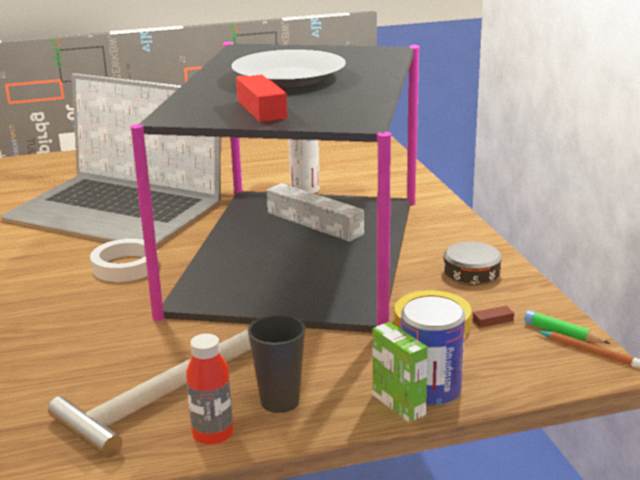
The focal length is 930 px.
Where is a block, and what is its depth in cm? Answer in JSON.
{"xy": [493, 316], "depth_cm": 125.0}
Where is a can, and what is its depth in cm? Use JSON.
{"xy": [472, 263], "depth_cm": 134.6}
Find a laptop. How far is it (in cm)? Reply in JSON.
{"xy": [112, 174], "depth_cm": 173.6}
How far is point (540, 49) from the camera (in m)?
1.852
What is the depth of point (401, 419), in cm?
106.7
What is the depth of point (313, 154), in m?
1.655
